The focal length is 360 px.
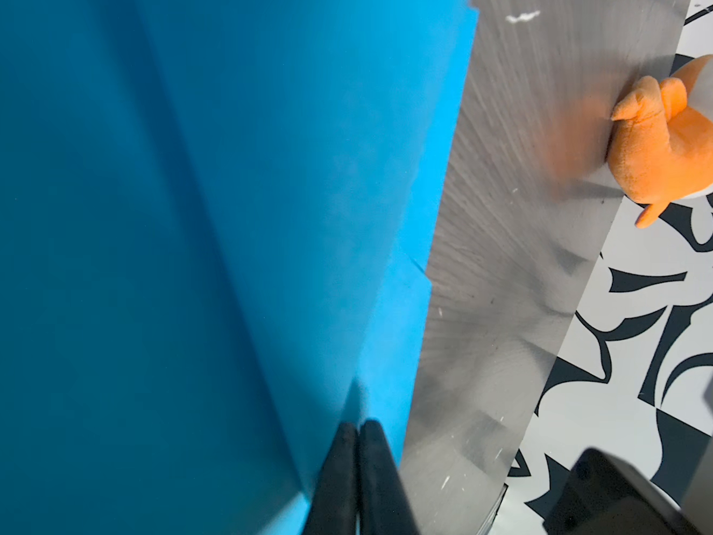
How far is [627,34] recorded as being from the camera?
206mm

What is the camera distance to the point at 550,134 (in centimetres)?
15.6

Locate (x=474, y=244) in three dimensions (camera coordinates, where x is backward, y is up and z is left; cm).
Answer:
(-12.8, 0.8, -4.2)

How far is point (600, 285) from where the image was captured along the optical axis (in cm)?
70.1

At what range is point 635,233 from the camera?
0.685 meters

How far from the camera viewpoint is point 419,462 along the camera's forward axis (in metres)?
0.178

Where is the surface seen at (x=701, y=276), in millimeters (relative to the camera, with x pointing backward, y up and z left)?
(-627, -13, -592)

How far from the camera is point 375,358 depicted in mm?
96

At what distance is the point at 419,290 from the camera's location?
0.103 m

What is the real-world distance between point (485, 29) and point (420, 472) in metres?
0.178

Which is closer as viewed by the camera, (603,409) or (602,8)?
(602,8)

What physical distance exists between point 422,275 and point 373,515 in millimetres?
53

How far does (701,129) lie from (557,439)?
0.585 m

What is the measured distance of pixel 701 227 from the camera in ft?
2.085

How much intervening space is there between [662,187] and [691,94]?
9.2 centimetres

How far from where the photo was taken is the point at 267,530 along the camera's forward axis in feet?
0.286

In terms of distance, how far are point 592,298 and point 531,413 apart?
0.781 ft

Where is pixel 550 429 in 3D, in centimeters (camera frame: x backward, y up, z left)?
(-71.2, -28.4, -36.7)

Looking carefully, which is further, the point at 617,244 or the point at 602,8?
the point at 617,244

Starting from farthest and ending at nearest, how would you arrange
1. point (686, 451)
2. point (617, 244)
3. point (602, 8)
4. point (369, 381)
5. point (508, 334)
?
point (617, 244), point (686, 451), point (508, 334), point (602, 8), point (369, 381)

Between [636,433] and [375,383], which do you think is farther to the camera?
[636,433]

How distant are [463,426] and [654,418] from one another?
61.6 centimetres

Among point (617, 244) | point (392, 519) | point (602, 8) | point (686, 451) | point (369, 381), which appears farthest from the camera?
point (617, 244)
